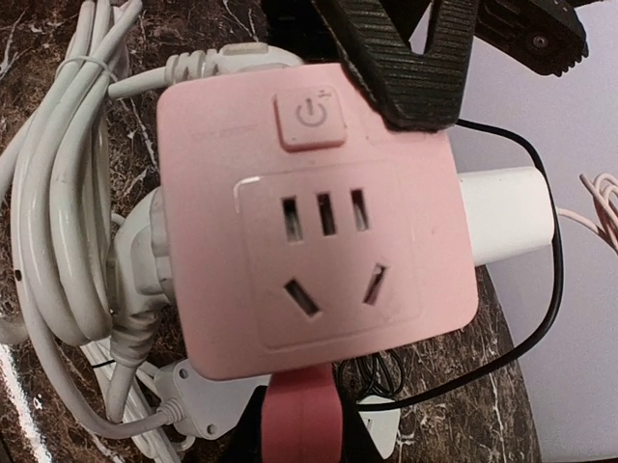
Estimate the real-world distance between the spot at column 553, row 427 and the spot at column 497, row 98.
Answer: The distance separating the spot at column 553, row 427 and the spot at column 497, row 98 is roughly 0.709 metres.
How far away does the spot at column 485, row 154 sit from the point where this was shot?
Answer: The z-distance from the camera to the spot at column 485, row 154 is 0.548 metres.
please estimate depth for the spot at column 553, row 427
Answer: The distance from the camera to the spot at column 553, row 427 is 0.493 metres.
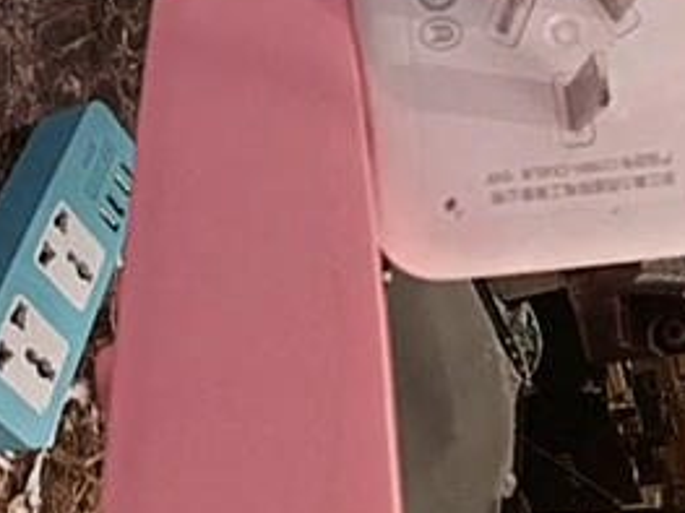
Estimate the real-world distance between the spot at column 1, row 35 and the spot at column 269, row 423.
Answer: The distance separating the spot at column 1, row 35 and the spot at column 269, row 423 is roughly 0.336 metres.
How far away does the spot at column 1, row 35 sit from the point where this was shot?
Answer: The z-distance from the camera to the spot at column 1, row 35 is 0.372 metres.
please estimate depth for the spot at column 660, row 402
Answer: The distance from the camera to the spot at column 660, row 402 is 3.985 metres.
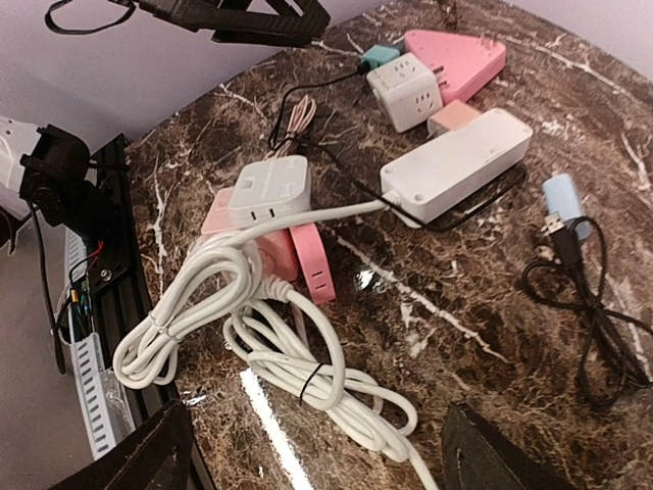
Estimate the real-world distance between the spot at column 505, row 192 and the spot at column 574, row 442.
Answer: The distance separating the spot at column 505, row 192 and the spot at column 574, row 442 is roughly 0.218 metres.
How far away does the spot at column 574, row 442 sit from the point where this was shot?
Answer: The z-distance from the camera to the spot at column 574, row 442 is 0.174 metres.
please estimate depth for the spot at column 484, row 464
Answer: The distance from the camera to the spot at column 484, row 464 is 0.069 metres.
